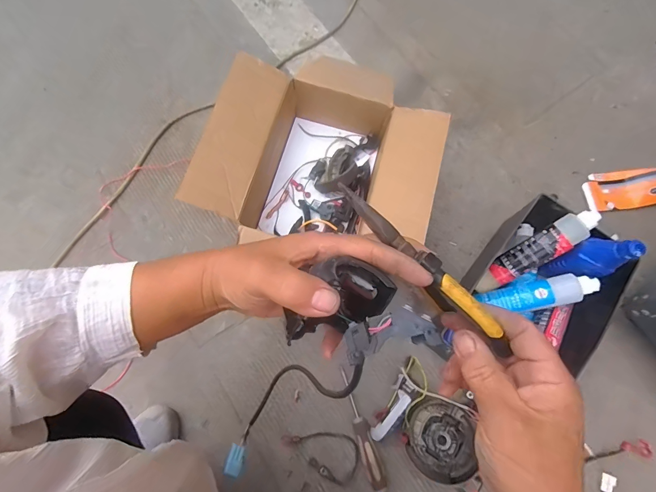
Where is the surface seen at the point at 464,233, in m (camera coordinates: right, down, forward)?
(0.288, -0.027, 0.724)

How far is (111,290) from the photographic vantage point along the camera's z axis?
0.243m

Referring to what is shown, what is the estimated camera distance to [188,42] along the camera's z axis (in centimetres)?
84.4

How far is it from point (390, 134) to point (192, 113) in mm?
471

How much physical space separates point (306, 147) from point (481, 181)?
15.47 inches

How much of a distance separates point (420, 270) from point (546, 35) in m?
1.010

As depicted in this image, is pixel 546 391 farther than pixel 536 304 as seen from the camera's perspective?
No

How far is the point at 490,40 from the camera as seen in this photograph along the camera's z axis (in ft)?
2.952

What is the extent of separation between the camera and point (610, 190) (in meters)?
0.752

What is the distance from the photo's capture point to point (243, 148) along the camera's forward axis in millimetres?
591

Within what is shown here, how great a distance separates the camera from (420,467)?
544 millimetres

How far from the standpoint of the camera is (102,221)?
2.336 ft

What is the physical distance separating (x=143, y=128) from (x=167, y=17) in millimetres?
351

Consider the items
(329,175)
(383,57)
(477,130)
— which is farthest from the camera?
(383,57)

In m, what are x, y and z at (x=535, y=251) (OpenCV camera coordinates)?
(0.366, 0.010, 0.603)

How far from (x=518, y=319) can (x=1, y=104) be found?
117.4 cm

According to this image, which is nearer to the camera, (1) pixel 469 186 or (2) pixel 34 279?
(2) pixel 34 279

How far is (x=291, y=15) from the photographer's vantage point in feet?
2.904

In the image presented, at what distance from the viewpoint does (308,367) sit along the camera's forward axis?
2.072ft

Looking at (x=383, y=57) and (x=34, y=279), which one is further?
(x=383, y=57)

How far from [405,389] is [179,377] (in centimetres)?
41.3

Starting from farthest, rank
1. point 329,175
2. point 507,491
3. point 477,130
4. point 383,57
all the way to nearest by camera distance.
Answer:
point 383,57 > point 477,130 > point 329,175 > point 507,491

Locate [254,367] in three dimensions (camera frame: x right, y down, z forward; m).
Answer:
(-0.136, 0.224, 0.632)
